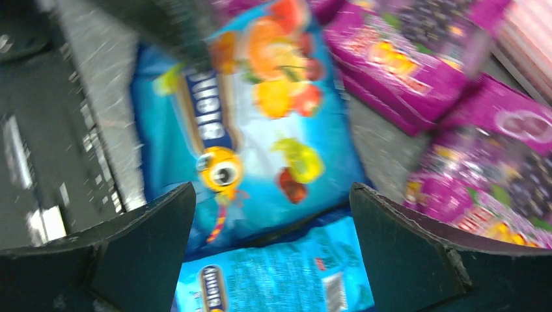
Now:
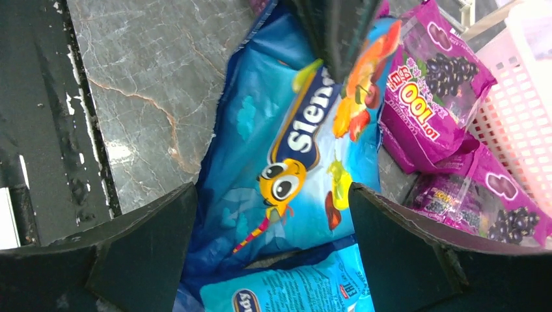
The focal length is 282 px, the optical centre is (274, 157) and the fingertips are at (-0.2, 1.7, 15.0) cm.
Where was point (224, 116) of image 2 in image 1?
[141, 131]
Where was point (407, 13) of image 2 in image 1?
out of view
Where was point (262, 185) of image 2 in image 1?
[202, 177]
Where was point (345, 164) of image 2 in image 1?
[303, 140]
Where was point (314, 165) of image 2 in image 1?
[240, 146]
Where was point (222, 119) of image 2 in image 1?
[141, 133]
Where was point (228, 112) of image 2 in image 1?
[141, 128]
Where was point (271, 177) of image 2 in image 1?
[207, 167]
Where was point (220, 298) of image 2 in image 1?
[189, 273]
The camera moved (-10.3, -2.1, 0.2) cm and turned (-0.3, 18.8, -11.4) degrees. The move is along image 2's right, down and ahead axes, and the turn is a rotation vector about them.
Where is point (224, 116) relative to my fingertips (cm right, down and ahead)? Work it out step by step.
In image 1: (141, 131)
Lens distortion: small
With the camera's turn undone = (141, 131) rotated by (0.3, -18.8, 11.4) degrees = (13, 80)
Disparity in x = 13 − 224 = -211 px
Pixels from centre = 13 − 274 = -261 px
Depth = (focal length × move right − pixels from centre × move ahead) / disparity = (282 × (-10.3) − (-261) × 0.2) / (-211) = (-2904.6 − (-52.2)) / (-211) = -2852.4 / (-211) = 13.5 cm
Right of the camera = (x − centre x) × depth / focal length = (224 − 274) × 13.5 / 282 = -2.4 cm
Down from the camera = (y − centre y) × depth / focal length = (116 − 157) × 13.5 / 282 = -2.0 cm
From the fingertips = (right, down, depth) − fingertips = (-2.4, -2.0, 13.5) − (-0.2, 1.7, 15.0) = (-2.2, -3.7, -1.5) cm
Between the fingers? no
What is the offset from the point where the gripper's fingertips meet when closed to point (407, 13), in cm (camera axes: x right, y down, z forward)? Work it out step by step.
In image 1: out of view, so can't triangulate
Depth ≈ 29.9 cm
Right of the camera ≈ 14.3 cm
Down from the camera ≈ -15.3 cm
From the fingertips = (right, down, depth) − fingertips = (14.3, -15.3, 29.9) − (-0.2, 1.7, 15.0) = (14.5, -17.0, 14.9) cm
Between the fingers? no
